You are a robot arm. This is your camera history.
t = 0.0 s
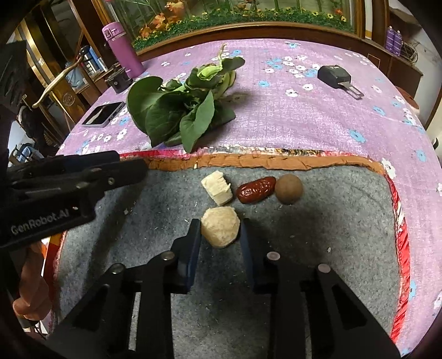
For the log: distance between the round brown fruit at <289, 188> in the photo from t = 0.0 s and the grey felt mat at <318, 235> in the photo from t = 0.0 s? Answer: Looks like 1.7 inches.
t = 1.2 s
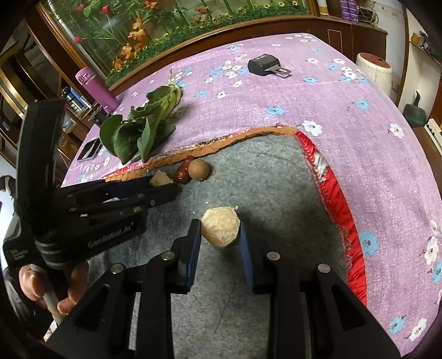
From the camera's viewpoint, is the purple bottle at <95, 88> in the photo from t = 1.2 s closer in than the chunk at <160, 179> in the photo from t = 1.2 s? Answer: no
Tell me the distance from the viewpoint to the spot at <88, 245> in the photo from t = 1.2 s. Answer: That's 2.8 inches.
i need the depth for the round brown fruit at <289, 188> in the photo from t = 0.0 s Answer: Somewhere near 4.4 inches.
